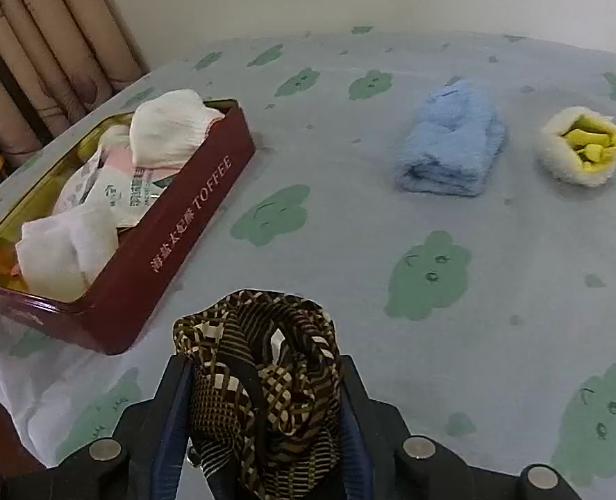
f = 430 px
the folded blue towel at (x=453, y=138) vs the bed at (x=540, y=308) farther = the folded blue towel
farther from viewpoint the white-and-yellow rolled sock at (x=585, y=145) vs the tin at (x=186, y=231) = the tin
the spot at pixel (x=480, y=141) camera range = 277 millimeters
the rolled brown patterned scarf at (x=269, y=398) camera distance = 101 millimeters
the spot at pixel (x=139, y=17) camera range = 794 millimeters
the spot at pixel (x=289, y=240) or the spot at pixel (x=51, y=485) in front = the spot at pixel (x=51, y=485)
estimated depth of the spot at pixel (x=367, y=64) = 463 millimeters
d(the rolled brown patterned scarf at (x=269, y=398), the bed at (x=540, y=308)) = 169 millimeters
